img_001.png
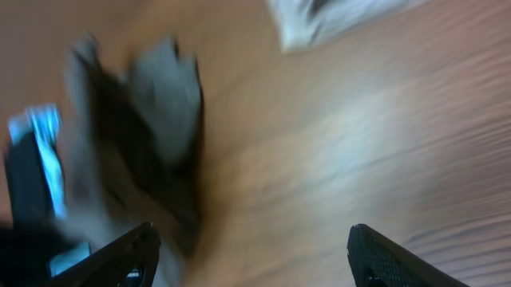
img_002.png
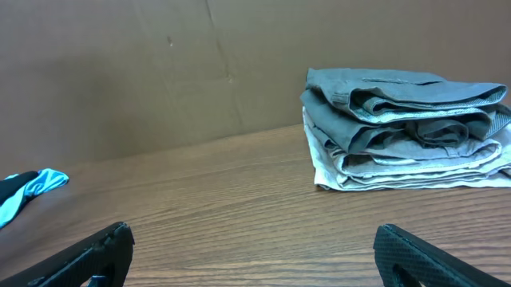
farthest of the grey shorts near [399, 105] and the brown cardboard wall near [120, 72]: The brown cardboard wall
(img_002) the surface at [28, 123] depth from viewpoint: 67.2 cm
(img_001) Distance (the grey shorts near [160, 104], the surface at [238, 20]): 20.5 cm
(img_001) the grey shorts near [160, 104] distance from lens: 47.8 cm
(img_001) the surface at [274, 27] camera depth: 38.4 cm
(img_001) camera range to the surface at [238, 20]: 41.4 cm
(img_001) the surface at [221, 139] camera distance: 41.8 cm
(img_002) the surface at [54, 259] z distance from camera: 6.4 cm
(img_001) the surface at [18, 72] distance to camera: 60.8 cm
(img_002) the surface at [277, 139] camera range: 58.1 cm
